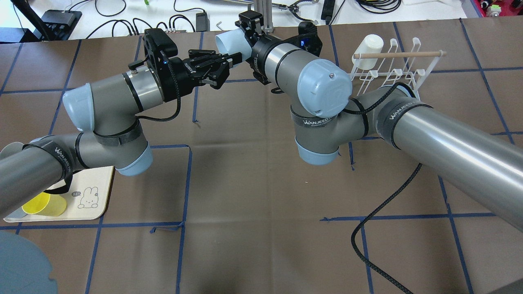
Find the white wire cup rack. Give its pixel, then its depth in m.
(417, 60), 0.983 m
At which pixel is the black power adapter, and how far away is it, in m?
(202, 22), 1.201 m
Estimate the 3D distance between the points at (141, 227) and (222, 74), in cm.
51.0
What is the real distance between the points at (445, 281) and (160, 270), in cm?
71.9
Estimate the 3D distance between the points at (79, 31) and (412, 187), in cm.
143.1
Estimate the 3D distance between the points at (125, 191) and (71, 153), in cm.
33.8
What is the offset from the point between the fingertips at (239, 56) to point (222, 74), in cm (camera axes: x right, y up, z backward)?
-2.8, -5.3, 5.6
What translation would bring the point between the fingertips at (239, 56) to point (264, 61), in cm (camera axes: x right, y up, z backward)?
5.3, -4.0, 9.9
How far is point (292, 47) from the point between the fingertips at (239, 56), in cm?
17.3
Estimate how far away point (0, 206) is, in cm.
38.6
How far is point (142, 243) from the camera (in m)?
0.778
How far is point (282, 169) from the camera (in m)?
0.842
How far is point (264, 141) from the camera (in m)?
0.890
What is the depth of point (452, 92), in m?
0.921
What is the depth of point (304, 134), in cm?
48.1
